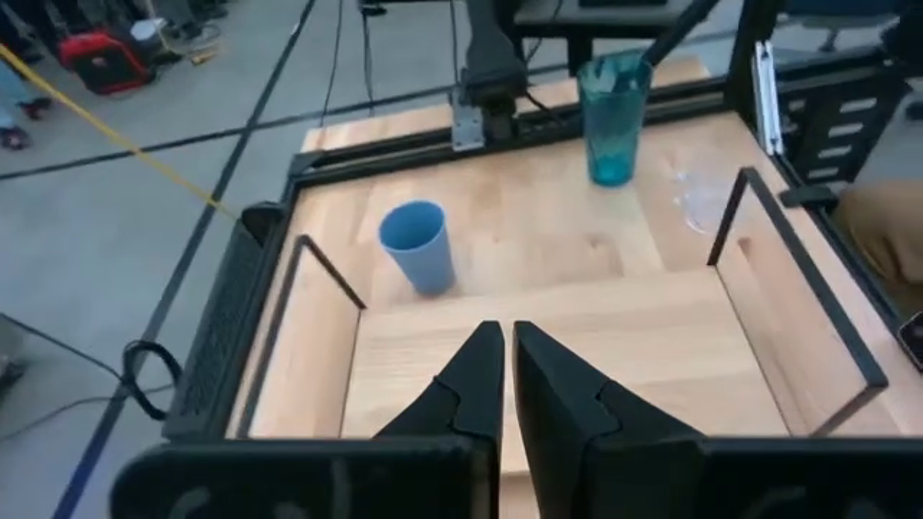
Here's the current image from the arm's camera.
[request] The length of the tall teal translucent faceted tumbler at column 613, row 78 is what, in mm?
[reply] 171 millimeters
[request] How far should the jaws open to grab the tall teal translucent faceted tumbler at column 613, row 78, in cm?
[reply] 7.1 centimeters
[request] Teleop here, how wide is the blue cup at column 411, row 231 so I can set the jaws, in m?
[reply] 0.068 meters
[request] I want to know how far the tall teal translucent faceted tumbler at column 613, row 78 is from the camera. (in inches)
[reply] 23.6 inches
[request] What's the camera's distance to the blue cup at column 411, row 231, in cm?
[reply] 58.2 centimeters
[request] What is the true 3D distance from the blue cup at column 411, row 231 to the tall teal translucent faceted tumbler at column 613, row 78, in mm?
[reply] 327 millimeters
